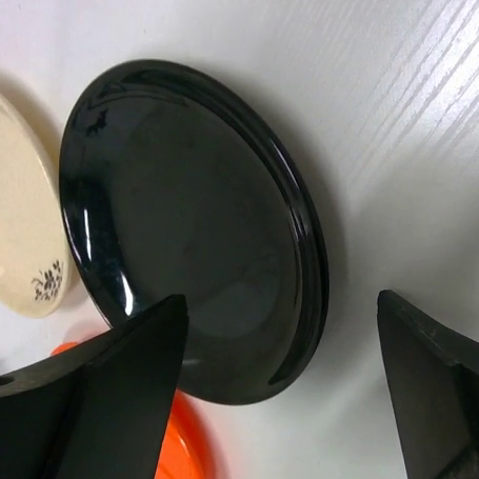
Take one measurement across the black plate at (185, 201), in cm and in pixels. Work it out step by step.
Actual size ≈ 14.5 cm
Edge pixels: (108, 70), (276, 392)
Size in pixels = √((276 - 108)² + (392 - 70)²) = 363 px
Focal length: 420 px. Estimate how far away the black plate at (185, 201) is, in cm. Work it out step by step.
Depth = focal length × actual size / size in pixels = 420 × 14.5 / 363 = 16.8 cm
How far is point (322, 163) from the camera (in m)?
0.145
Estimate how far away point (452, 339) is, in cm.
9.6
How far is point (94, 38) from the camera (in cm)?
18.3
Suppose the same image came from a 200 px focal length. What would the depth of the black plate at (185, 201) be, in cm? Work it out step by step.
Depth = focal length × actual size / size in pixels = 200 × 14.5 / 363 = 8.0 cm
